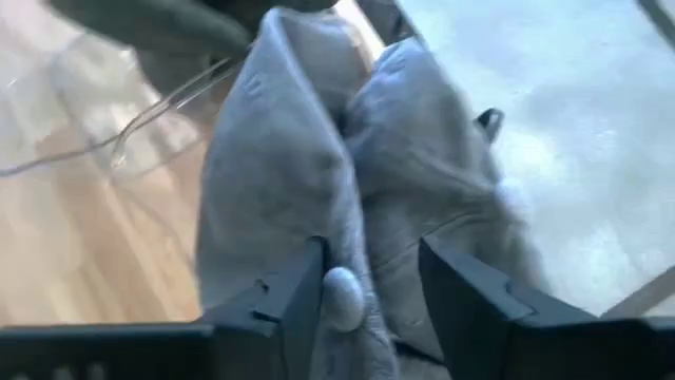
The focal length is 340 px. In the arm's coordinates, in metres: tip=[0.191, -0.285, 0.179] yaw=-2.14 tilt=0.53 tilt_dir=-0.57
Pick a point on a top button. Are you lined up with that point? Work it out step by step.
Top button: at (340, 298)
Going straight down, the gripper lands at: (368, 248)
Gap right in the image ≈ -0.010 m
Gap up in the image ≈ -0.014 m
Image right, in the arm's axes = (cos(yaw), sin(yaw)) = (cos(-2.14), sin(-2.14)) = (-0.539, -0.842)
Image up, in the arm's axes = (-sin(yaw), cos(yaw)) = (0.842, -0.539)
Move = gap right · image right + gap up · image up = -0.010 · (-0.539, -0.842) + (-0.014) · (0.842, -0.539) = (-0.006, 0.016) m
Target = tip + move = (0.191, -0.285) + (-0.006, 0.016) = (0.185, -0.269) m
Length of the move = √((-0.006)² + 0.016²) = 0.017 m
Lined up (within 0.02 m)? 0.017 < 0.02, so yes
